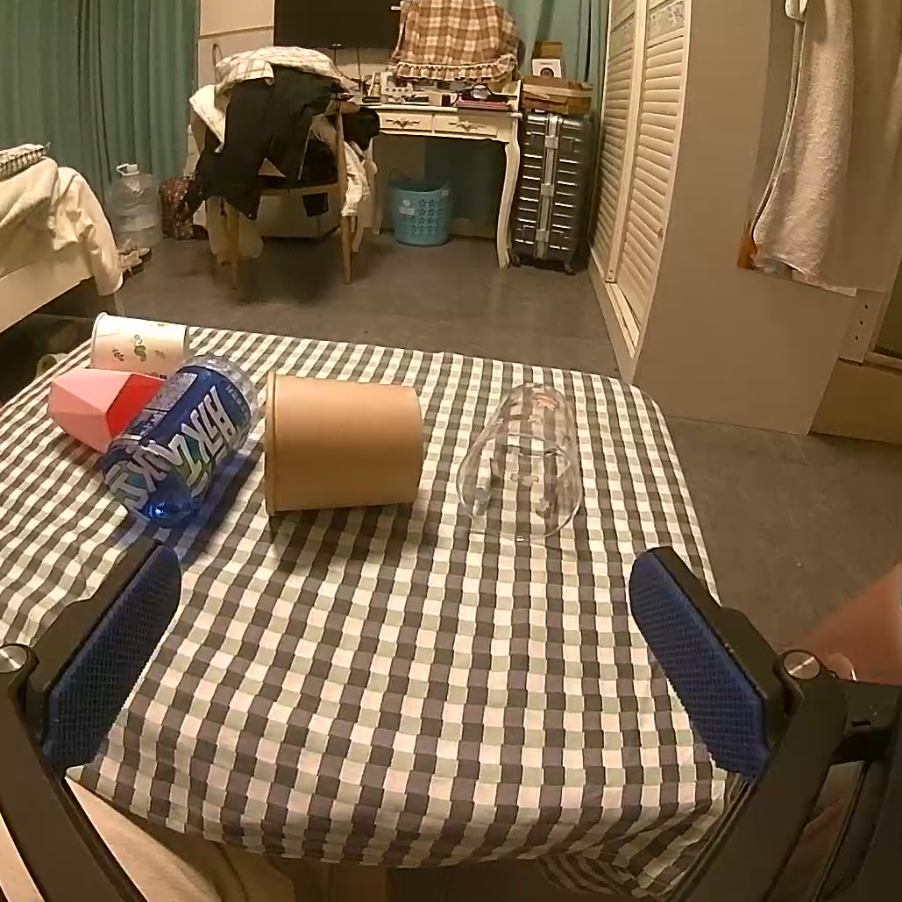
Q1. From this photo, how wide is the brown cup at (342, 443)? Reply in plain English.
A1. In reality, the brown cup at (342, 443) is 9 cm wide.

